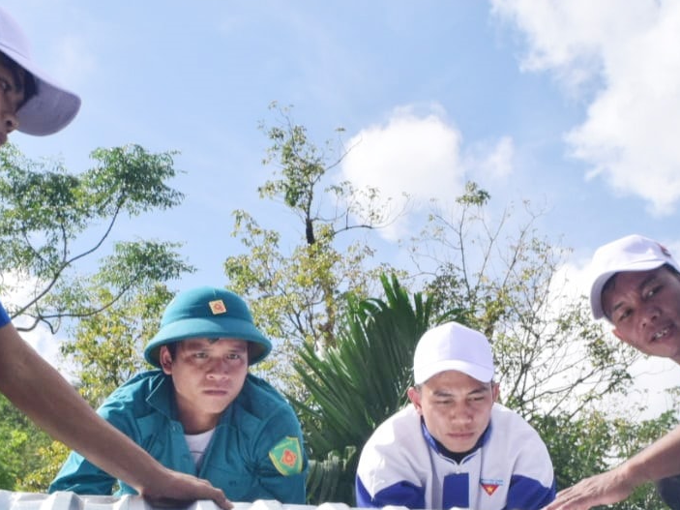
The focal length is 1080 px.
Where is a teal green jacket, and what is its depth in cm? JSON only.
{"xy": [230, 452], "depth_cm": 226.4}
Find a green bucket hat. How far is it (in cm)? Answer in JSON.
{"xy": [207, 322], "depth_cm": 232.3}
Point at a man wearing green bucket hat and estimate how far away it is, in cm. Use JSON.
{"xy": [204, 408], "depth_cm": 232.5}
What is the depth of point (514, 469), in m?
2.330
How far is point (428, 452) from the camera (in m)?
2.327
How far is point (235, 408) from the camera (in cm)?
235.7
